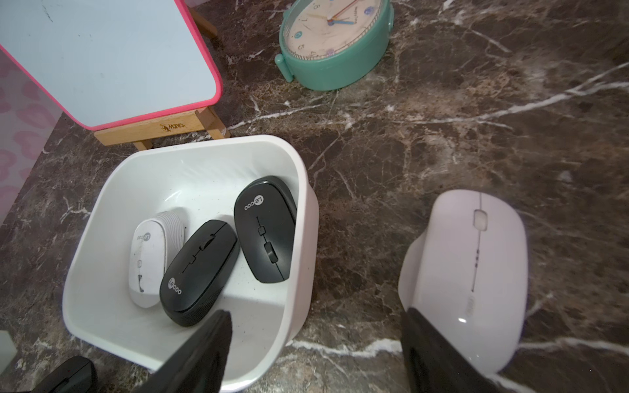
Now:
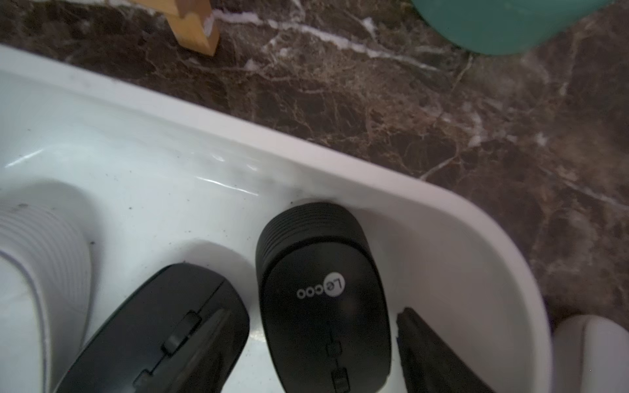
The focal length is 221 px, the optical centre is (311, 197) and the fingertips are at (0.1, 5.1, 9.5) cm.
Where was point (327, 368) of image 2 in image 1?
[261, 242]
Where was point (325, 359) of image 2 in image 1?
[259, 237]
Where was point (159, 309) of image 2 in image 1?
[200, 235]
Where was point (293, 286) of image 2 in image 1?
[243, 205]
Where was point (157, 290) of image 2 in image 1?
[200, 229]
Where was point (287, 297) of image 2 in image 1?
[241, 210]
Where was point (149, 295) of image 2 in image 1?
[198, 231]
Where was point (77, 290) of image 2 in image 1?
[178, 245]
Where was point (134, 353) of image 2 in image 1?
[190, 251]
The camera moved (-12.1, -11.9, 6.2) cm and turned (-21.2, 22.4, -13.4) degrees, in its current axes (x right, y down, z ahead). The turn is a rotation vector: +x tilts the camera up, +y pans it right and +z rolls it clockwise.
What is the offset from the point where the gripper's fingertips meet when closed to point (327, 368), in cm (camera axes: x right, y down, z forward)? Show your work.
Match in image 1: (261, 242)
Lens distortion: small
Without the rotation = (261, 242) rotated by (21.2, -22.4, 13.4) degrees = (154, 132)
Parallax in y = 132 − 368 = -236 px
Pixels from centre = 132 − 197 = -65 px
Depth = (focal length × move down − pixels from centre × move ahead) ÷ parallax = (221 × (-11.9) − (-65) × 6.2) ÷ (-236) = (-2629.9 − (-403)) ÷ (-236) = -2226.9 ÷ (-236) = 9.4 cm
Right of the camera ≈ 0.7 cm
Down from the camera ≈ 6.9 cm
From the fingertips = (right, down, depth) − fingertips = (0.7, 6.9, 9.4) − (0.1, 5.1, 9.5) = (0.6, 1.8, -0.1) cm
Would the fingertips close on that exact spot? maybe
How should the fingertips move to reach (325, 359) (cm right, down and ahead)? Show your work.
Match in image 1: (259, 237)
Lens distortion: small
Without the rotation = (259, 237) rotated by (21.2, -22.4, 13.4) degrees = (151, 125)
Parallax in y = 125 − 359 = -234 px
Pixels from centre = 125 − 197 = -72 px
Depth = (focal length × move down − pixels from centre × move ahead) ÷ parallax = (221 × (-11.9) − (-72) × 6.2) ÷ (-234) = (-2629.9 − (-446.4)) ÷ (-234) = -2183.5 ÷ (-234) = 9.3 cm
Right of the camera ≈ 0.6 cm
Down from the camera ≈ 6.4 cm
From the fingertips = (right, down, depth) − fingertips = (0.6, 6.4, 9.3) − (0.1, 5.1, 9.5) = (0.5, 1.3, -0.2) cm
Would the fingertips close on that exact spot? maybe
